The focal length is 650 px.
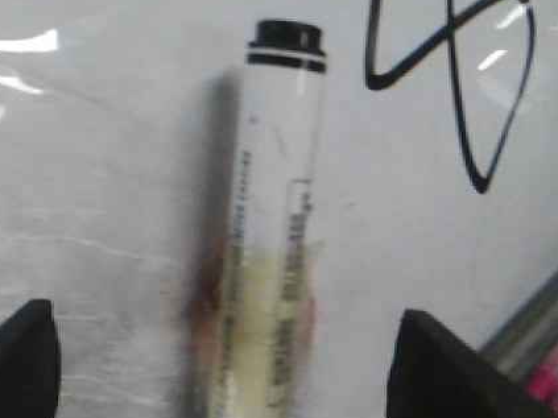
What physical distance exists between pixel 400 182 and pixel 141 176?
0.092 meters

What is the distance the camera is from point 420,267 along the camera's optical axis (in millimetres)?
224

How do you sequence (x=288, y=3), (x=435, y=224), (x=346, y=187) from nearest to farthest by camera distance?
(x=288, y=3)
(x=346, y=187)
(x=435, y=224)

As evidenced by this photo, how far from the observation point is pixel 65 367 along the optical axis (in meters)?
0.152

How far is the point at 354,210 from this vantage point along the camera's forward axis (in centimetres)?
20.2

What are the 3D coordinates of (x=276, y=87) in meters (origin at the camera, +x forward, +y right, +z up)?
(0.135, -0.001, 0.025)

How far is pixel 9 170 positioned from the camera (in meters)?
0.138

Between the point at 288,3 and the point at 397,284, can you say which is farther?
the point at 397,284

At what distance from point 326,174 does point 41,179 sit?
0.084 metres

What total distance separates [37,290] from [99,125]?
39mm

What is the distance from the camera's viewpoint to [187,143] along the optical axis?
15.8 centimetres

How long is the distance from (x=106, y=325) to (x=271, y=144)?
60mm

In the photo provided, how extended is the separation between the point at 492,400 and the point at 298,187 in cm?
6.3

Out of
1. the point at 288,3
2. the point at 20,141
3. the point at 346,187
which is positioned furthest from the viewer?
the point at 346,187

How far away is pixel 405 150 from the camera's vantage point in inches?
8.25

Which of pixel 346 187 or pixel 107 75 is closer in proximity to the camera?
pixel 107 75

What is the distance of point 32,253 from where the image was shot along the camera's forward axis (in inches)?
5.58

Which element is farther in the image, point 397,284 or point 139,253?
point 397,284

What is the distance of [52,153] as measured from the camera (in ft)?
0.464

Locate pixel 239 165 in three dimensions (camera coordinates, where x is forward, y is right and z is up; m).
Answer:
(0.140, -0.009, 0.009)

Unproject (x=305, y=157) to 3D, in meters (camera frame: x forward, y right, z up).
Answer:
(0.141, 0.006, 0.011)

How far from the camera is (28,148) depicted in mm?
139

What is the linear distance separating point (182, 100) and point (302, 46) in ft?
0.112
